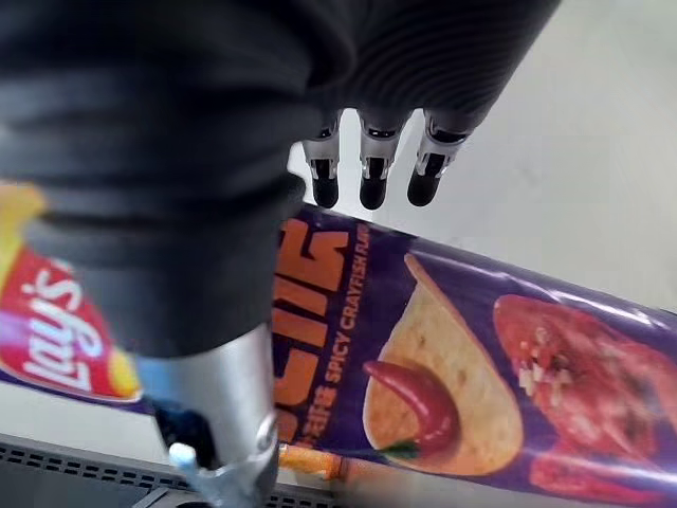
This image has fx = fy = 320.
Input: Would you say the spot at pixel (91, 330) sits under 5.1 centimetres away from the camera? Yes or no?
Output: No.
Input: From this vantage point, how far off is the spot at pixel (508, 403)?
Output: Around 9.0 centimetres.
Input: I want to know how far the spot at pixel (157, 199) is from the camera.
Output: Around 4.5 centimetres.
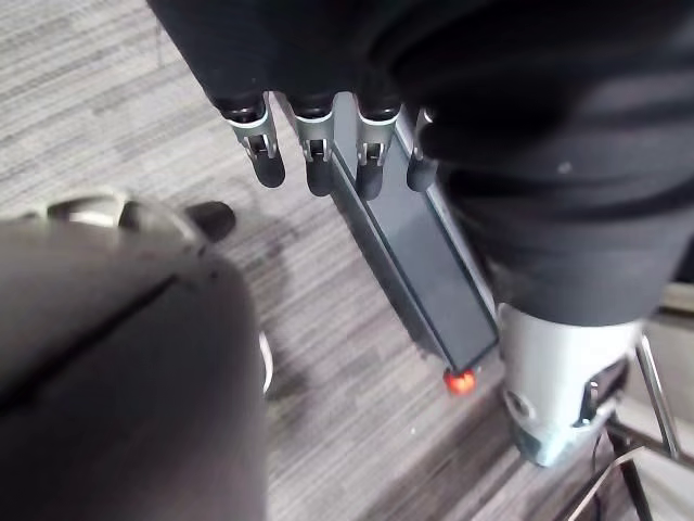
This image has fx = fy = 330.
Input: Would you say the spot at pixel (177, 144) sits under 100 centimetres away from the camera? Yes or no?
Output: Yes.
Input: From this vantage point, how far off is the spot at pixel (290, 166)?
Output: Around 55.7 centimetres.
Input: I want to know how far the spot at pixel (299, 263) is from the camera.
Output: Around 57.3 centimetres.
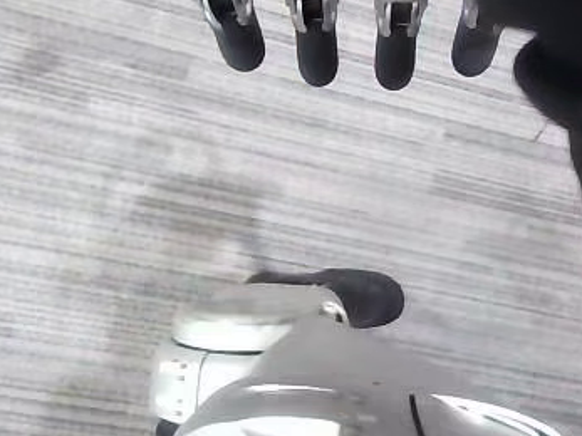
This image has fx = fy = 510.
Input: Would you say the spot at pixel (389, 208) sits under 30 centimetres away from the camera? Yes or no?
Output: No.
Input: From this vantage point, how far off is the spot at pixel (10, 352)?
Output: Around 56.3 centimetres.
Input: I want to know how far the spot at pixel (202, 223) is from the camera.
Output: Around 57.1 centimetres.
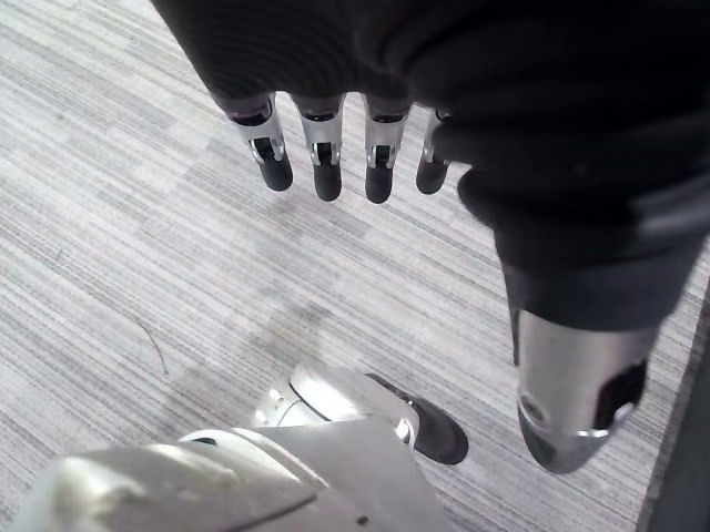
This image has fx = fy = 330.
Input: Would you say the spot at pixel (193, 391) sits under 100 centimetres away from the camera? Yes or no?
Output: Yes.
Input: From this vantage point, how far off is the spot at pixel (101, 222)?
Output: Around 56.2 centimetres.
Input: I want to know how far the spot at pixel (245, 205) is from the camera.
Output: Around 57.7 centimetres.
